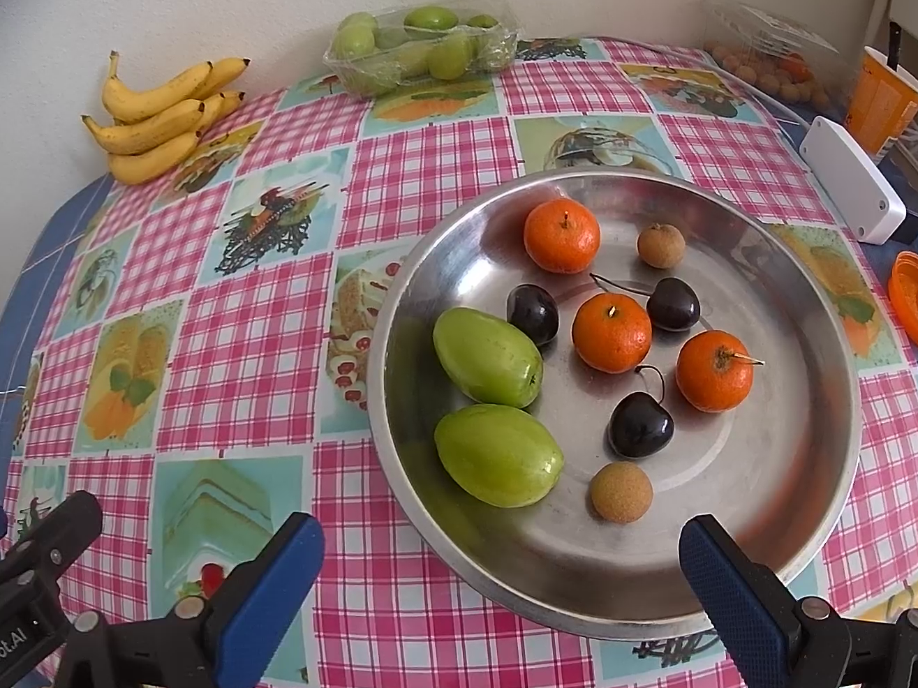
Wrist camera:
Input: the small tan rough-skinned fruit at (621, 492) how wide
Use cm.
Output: about 2.6 cm
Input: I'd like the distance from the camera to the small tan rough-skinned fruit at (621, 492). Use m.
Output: about 0.164 m
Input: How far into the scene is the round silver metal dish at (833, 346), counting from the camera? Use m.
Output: about 0.168 m
